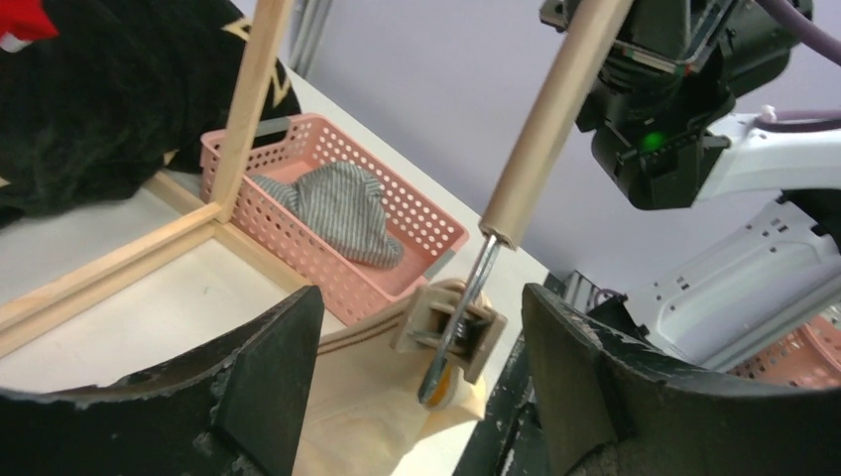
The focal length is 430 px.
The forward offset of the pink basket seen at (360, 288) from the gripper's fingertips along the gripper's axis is 17 centimeters.
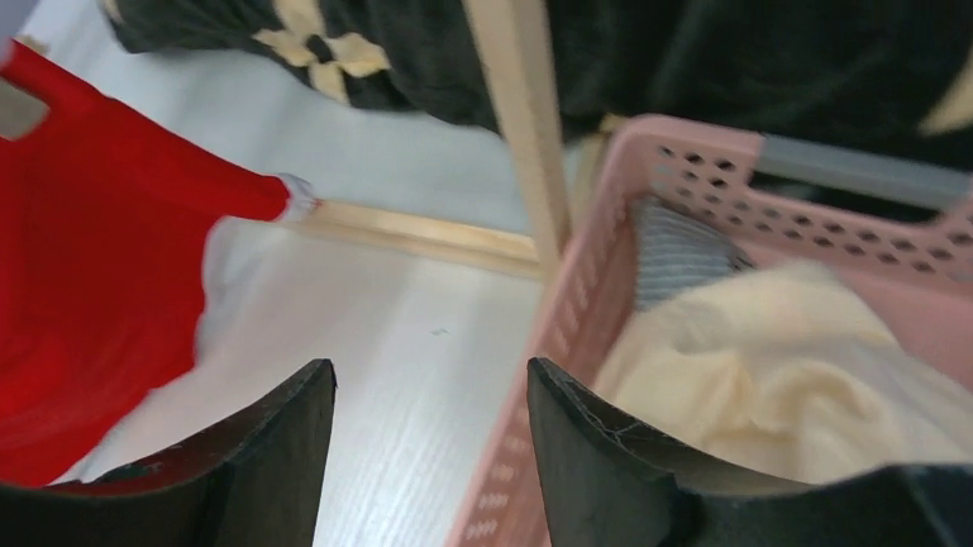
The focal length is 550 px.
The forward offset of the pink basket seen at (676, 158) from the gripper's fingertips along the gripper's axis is 15 centimeters.
